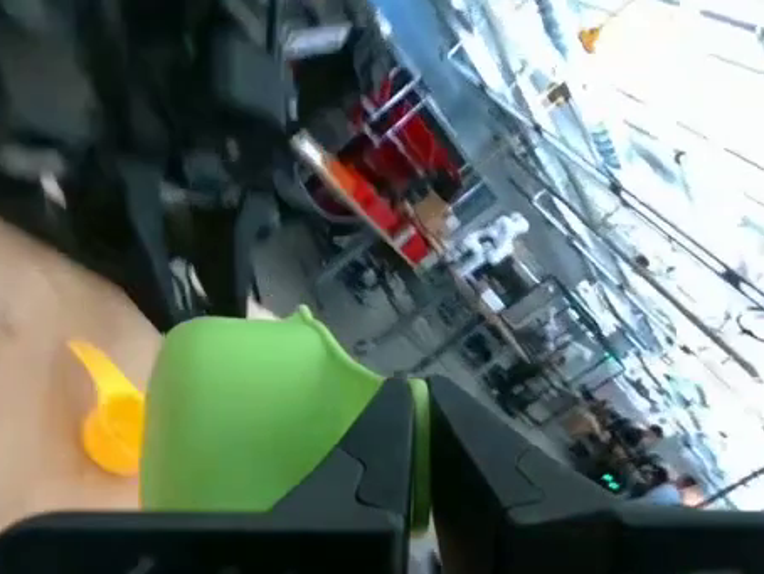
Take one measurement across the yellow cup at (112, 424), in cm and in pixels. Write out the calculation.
True span ≈ 11.9 cm
Endpoints: (104, 352), (118, 476)
Span in pixels = √((118 − 104)² + (476 − 352)²) = 125 px
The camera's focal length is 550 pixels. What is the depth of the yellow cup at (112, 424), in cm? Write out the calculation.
Depth = focal length × true span / span in pixels = 550 × 11.9 / 125 = 52.4 cm
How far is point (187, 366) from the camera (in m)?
0.147
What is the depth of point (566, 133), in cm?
475.8
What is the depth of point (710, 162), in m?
3.896
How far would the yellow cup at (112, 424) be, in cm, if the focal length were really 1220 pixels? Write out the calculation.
Depth = focal length × true span / span in pixels = 1220 × 11.9 / 125 = 116.1 cm
